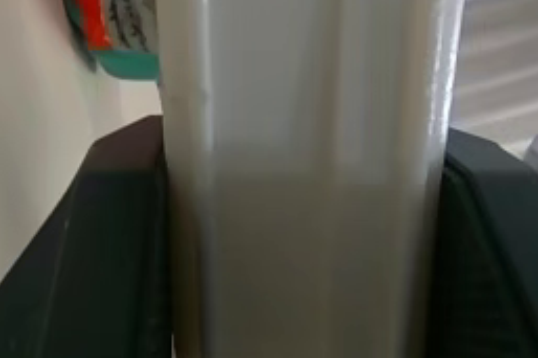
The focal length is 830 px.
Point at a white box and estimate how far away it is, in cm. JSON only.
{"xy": [312, 147], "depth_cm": 7.5}
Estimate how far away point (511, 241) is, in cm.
6.7
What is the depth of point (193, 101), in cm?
7.6
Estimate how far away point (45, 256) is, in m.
0.068
